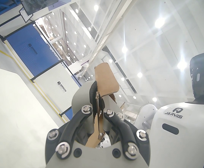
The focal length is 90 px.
How far back from the lens is pixel (160, 110)?
(a) 0.88 m
(b) 0.42 m
(b) 0.42 m
If I drew a straight line from pixel (84, 15) to pixel (65, 3), how long would it be?
(a) 1.03 m
(b) 2.11 m
(b) 2.11 m
What depth does the camera see pixel (99, 33) at?
(a) 8.12 m
(b) 4.93 m
(b) 4.93 m
Guess how far pixel (173, 35) is from the lens.
(a) 3.10 m
(b) 1.63 m
(c) 5.87 m
(a) 3.10 m
Could you estimate how much farther pixel (84, 15) is from the camera than pixel (66, 69)?
(a) 1.70 m
(b) 2.75 m
(c) 1.05 m
(d) 0.65 m
(a) 1.70 m
If I drew a straight line from pixel (173, 35) to pixel (99, 33), how long would it be?
(a) 7.07 m
(b) 3.31 m
(b) 3.31 m
Depth to pixel (182, 22), please.
(a) 0.45 m
(b) 2.72 m
(c) 1.49 m
(d) 0.82 m
(b) 2.72 m
